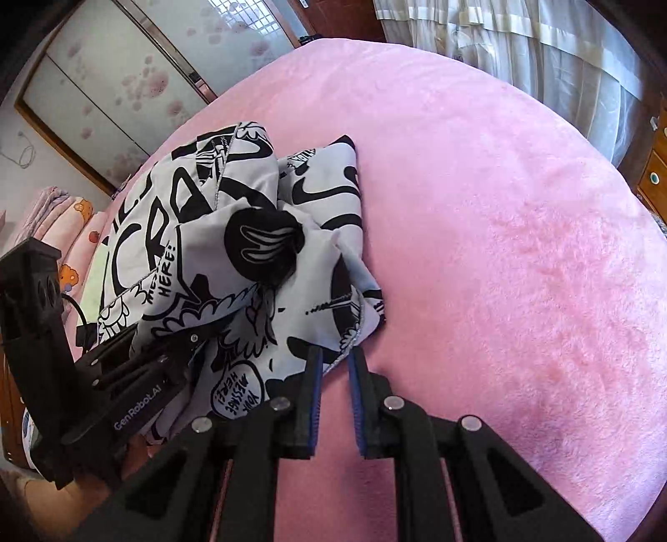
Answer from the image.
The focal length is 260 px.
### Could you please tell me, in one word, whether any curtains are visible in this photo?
Yes

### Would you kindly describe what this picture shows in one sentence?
A black gripper is held over a fluffy pink surface with a crumpled black-and-white printed cloth on it, in a room with pale curtains and floral-patterned sliding panels.

### the depth at pixel (x=393, y=235)? Measure in mm. Answer in JSON.
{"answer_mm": 173}

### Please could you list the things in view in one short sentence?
In view are a black gripper, a black-and-white printed cloth, a pink fluffy cover, folded fabrics, pale curtains, floral-patterned panels, wooden drawers and part of a person's hand.

### Which of these is closer to the viewer: pixel (x=287, y=141) or the pink bed cover @ (x=500, y=249)? Answer in JSON.
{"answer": "pink bed cover @ (x=500, y=249)"}

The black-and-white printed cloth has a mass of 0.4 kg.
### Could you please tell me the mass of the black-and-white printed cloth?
The black-and-white printed cloth has a mass of 0.4 kg.

### how far away is pixel (x=299, y=278) from the camera in this shot
Measure in mm. Answer in JSON.
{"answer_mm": 144}

### quick q: pixel (x=517, y=392) farther from cam than pixel (x=324, y=453)? Answer in JSON.
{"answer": false}

